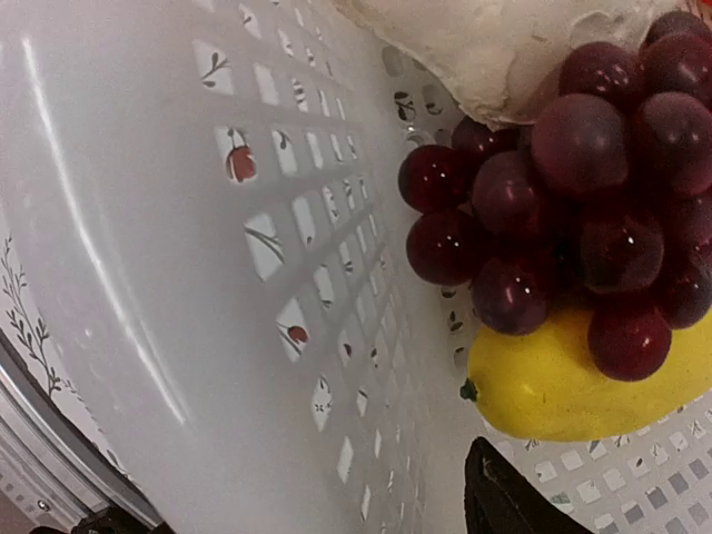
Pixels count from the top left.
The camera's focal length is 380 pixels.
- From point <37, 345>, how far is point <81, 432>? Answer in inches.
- 2.1 inches
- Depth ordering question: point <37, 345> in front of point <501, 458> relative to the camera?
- no
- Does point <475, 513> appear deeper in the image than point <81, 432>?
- no
